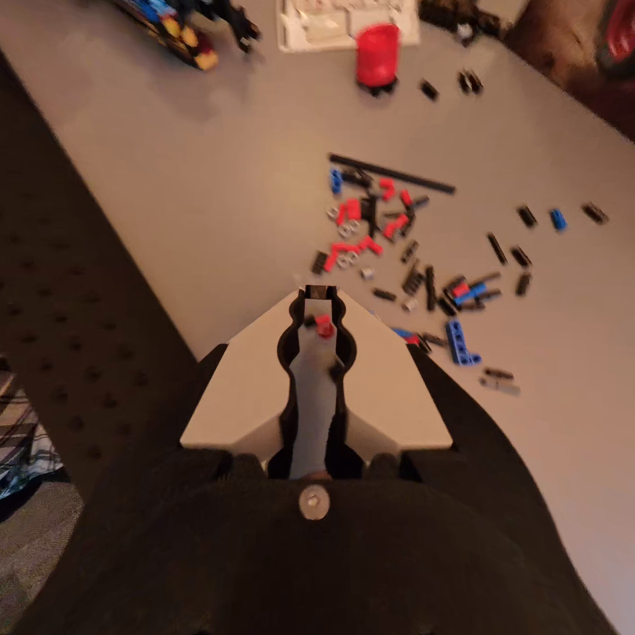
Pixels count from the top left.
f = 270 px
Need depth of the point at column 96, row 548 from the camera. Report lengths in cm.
4.6 cm
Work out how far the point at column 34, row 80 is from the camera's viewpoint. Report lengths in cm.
21.2 cm
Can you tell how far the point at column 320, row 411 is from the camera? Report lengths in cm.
18.3 cm
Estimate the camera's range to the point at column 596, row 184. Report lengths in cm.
19.2 cm
